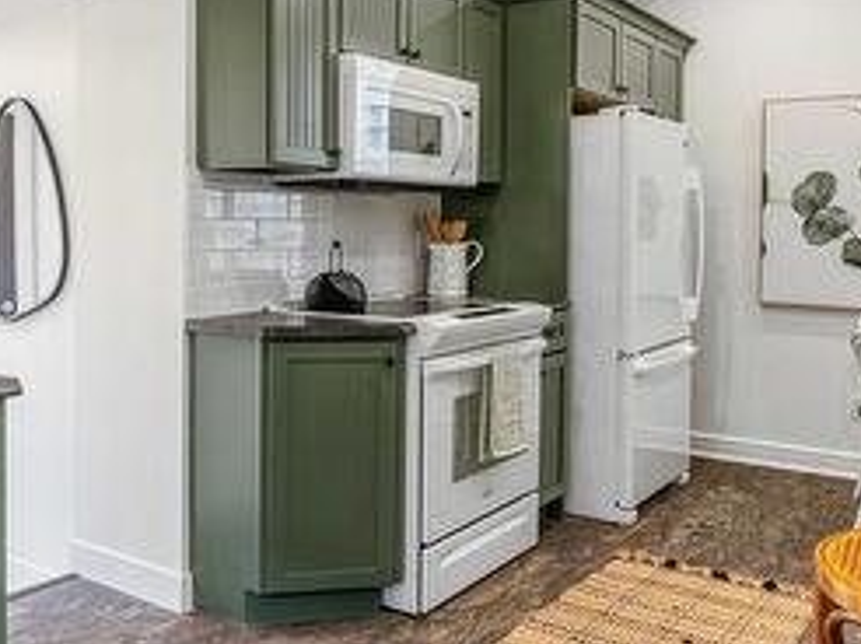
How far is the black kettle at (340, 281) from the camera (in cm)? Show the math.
Endpoints: (336, 238), (336, 313)
Real size ≈ 27.5 cm
Size in pixels = 313 - 238 = 75 px
Focal length ≈ 900 px
Distance from the camera = focal length × real size / size in pixels = 900 × 27.5 / 75 = 330.0 cm
